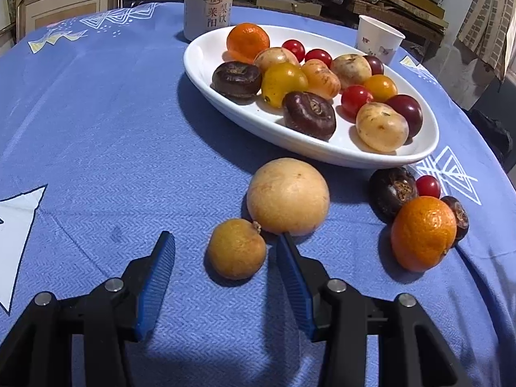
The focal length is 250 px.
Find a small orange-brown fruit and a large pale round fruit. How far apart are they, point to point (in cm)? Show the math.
Small orange-brown fruit: at (237, 249), depth ≈ 10.4 cm
Large pale round fruit: at (288, 202), depth ≈ 11.4 cm
Difference in the image plane ≈ 3.1 cm
Depth difference = 11.4 - 10.4 = 1.0 cm
Distance = √(difference in the image plane² + depth difference²) = √(3.1² + 1.0²) = 3.3 cm
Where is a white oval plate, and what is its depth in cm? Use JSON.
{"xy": [212, 60], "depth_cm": 23.1}
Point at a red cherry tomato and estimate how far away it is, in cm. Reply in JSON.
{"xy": [428, 186], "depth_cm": 14.3}
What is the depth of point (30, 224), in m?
0.122
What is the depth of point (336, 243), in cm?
13.4
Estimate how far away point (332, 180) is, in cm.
16.4
